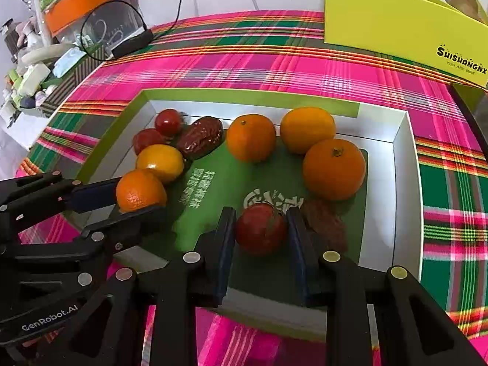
Q1. Does sliding the open yellow box at pixel (407, 20) across to the orange at pixel (140, 190) bring it closer to the camera or take it farther from the camera?
A1. Closer

Q2. which direction does the shallow white-and-green tray at pixel (403, 168) need to be dragged to reach the dark brown date at pixel (324, 227), right or left?
A2. Left

Q3. Seen in the photo, is the orange at pixel (140, 190) positioned left or right of the open yellow box at pixel (407, 20)?
A3. Left

Q4. Is the red tomato at pixel (262, 228) narrow enough for a parallel gripper with a 6cm stroke?
A4. Yes

Q5. To reach where the shallow white-and-green tray at pixel (403, 168) sits, must the open yellow box at pixel (407, 20) move closer to the camera or farther from the camera?
A5. Closer

Q6. From the yellow-orange fruit at pixel (161, 162), in which camera directions and by how much does the red tomato at pixel (262, 228) lie? Left/right, up/down, forward/back please. Use centimetres.
A6. 7.2cm to the right, then 3.1cm down, then 4.6cm back

Q7. In comparison to the open yellow box at pixel (407, 20), how is the dark brown date at pixel (324, 227) placed relative to the camera: farther or closer?
A7. Closer

Q8. Compared to the open yellow box at pixel (407, 20), is the shallow white-and-green tray at pixel (403, 168) down or up on screen?
A8. Down

